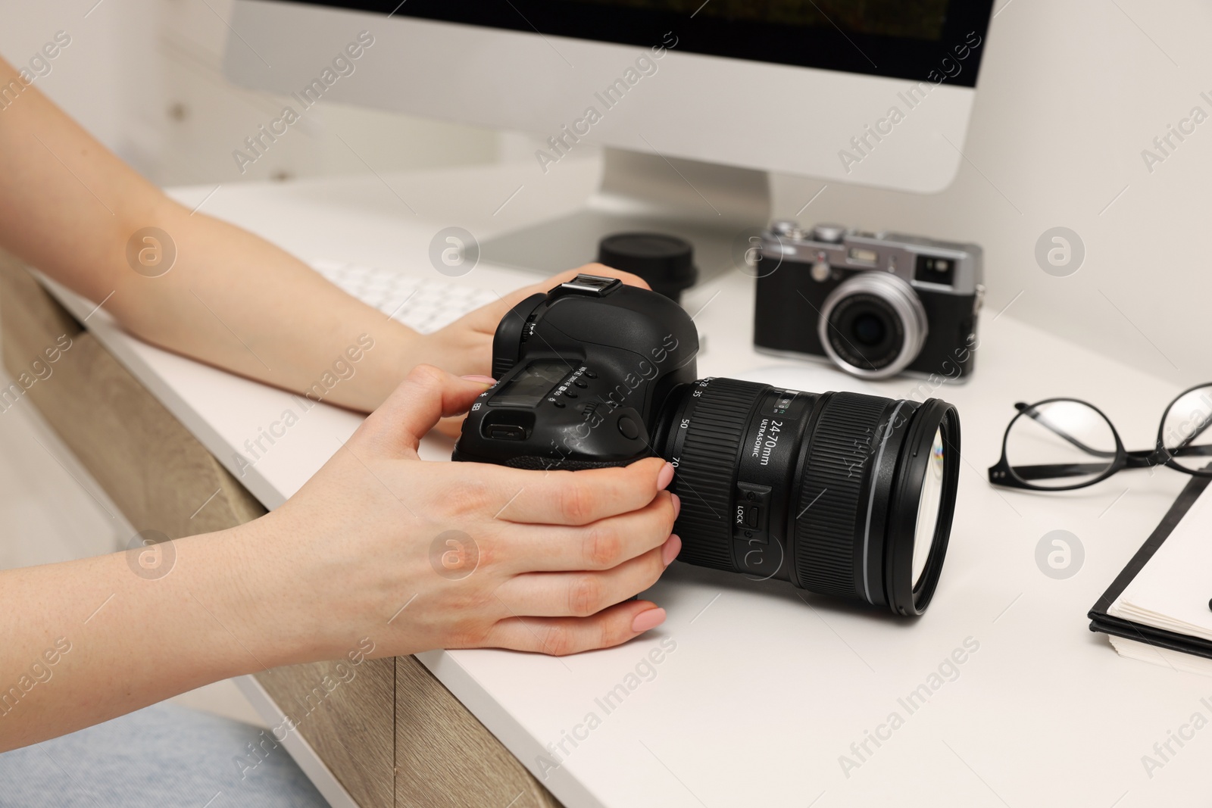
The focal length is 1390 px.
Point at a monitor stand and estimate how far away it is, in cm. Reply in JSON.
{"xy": [648, 208], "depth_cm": 99.5}
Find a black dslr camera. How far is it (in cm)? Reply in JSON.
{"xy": [726, 446], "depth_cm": 55.4}
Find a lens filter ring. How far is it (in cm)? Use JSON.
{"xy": [910, 505], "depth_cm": 52.7}
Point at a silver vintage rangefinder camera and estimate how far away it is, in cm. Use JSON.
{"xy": [869, 301], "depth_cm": 74.1}
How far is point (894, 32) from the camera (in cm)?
75.7
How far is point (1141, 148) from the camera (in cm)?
79.3
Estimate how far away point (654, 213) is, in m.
0.99
